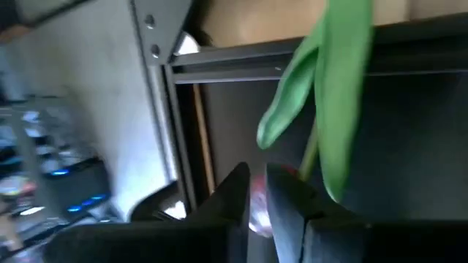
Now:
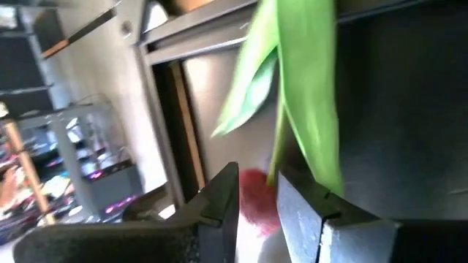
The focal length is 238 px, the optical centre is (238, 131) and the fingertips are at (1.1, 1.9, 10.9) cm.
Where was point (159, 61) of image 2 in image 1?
[185, 81]
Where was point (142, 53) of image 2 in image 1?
[167, 73]
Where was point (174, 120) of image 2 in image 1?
[192, 131]
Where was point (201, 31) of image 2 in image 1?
[235, 64]
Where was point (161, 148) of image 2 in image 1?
[177, 156]
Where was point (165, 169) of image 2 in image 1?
[178, 171]
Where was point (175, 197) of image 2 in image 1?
[187, 197]
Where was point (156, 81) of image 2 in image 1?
[179, 98]
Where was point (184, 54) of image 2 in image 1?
[214, 80]
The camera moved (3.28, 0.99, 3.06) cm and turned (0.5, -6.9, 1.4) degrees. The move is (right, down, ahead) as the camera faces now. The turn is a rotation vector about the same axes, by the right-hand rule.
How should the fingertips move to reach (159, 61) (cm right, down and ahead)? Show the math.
In image 1: (185, 81)
Lens distortion: small
With the camera's turn undone = (185, 81) rotated by (-0.5, 6.9, -1.4) degrees = (213, 85)
Shift in x = 213 - 159 = 54 px
Pixels from centre = 213 - 238 = -25 px
Depth = (focal length * move right - pixels from centre * move ahead) / shift = (238 * 3.28 - (-25) * 3.06) / 54 = (780.64 - (-76.5)) / 54 = 857.14 / 54 = 15.9 cm
Right of the camera = (x - centre x) * depth / focal length = (159 - 238) * 15.9 / 238 = -5.3 cm
Down from the camera = (y - centre y) * depth / focal length = (61 - 131) * 15.9 / 238 = -4.7 cm
From the fingertips = (right, down, depth) - fingertips = (-5.3, -4.7, 15.9) - (1.1, 1.9, 10.9) = (-6.4, -6.6, 5.0) cm
Between the fingers? no
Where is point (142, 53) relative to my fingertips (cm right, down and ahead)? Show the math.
In image 1: (167, 73)
Lens distortion: small
With the camera's turn undone = (167, 73) rotated by (-0.5, 6.9, -1.4) degrees = (196, 78)
Shift in x = 196 - 142 = 54 px
Pixels from centre = 196 - 238 = -42 px
Depth = (focal length * move right - pixels from centre * move ahead) / shift = (238 * 3.28 - (-42) * 3.06) / 54 = (780.64 - (-128.52)) / 54 = 909.16 / 54 = 16.8 cm
Right of the camera = (x - centre x) * depth / focal length = (142 - 238) * 16.8 / 238 = -6.8 cm
Down from the camera = (y - centre y) * depth / focal length = (53 - 131) * 16.8 / 238 = -5.5 cm
From the fingertips = (right, down, depth) - fingertips = (-6.8, -5.5, 16.8) - (1.1, 1.9, 10.9) = (-7.9, -7.4, 5.9) cm
Between the fingers? no
